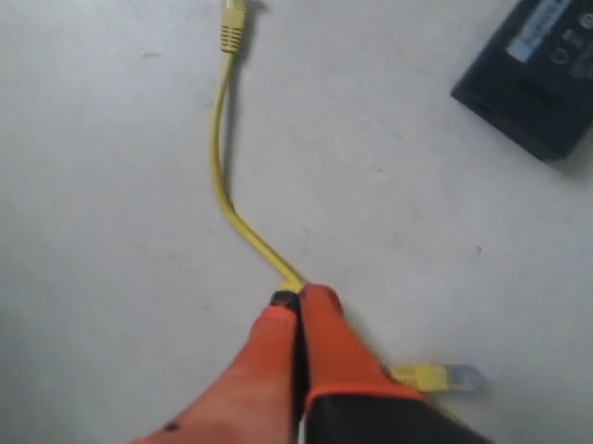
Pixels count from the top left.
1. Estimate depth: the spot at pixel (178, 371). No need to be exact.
Roughly 235 mm
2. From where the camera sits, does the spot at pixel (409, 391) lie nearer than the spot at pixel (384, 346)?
Yes
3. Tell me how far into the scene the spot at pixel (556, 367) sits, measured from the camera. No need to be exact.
Roughly 215 mm
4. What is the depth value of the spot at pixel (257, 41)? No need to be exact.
Roughly 225 mm
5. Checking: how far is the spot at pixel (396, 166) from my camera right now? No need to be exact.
Roughly 220 mm
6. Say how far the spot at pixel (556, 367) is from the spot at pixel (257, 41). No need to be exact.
Roughly 211 mm
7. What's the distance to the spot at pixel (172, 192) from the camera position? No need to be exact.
Roughly 232 mm
